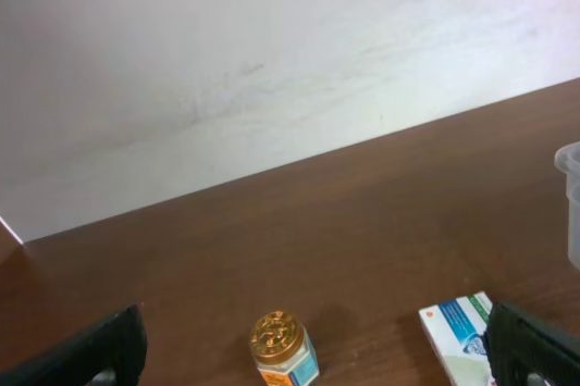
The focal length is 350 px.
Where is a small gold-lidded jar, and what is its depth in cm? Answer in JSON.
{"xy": [282, 349], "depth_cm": 23.6}
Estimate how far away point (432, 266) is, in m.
0.331
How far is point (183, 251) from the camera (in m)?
0.473
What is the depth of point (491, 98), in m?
0.613
